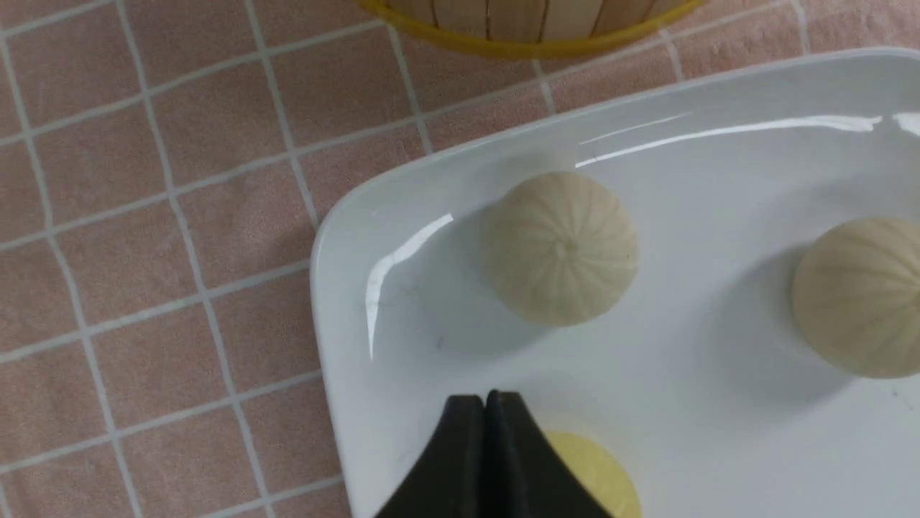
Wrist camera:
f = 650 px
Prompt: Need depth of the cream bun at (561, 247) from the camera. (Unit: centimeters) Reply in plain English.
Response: The cream bun at (561, 247) sits 19.2 cm from the camera.

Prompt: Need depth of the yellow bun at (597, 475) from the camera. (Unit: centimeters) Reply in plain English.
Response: The yellow bun at (597, 475) sits 20.1 cm from the camera.

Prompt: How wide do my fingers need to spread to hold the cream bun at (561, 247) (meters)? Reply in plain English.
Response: A gripper closing on the cream bun at (561, 247) needs an opening of about 0.049 m.

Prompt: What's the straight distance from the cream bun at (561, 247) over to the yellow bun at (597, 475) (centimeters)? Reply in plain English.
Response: Between the cream bun at (561, 247) and the yellow bun at (597, 475), the distance is 7.2 cm.

